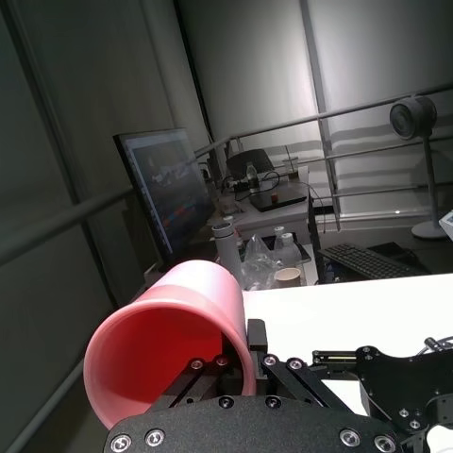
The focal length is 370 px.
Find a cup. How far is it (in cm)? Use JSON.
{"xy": [286, 277], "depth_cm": 99.6}
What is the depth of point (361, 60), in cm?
268.8
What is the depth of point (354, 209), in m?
3.144
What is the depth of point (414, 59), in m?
2.585
